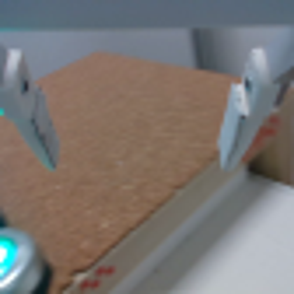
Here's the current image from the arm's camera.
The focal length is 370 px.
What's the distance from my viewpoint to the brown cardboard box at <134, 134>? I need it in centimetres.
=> about 43.2 cm
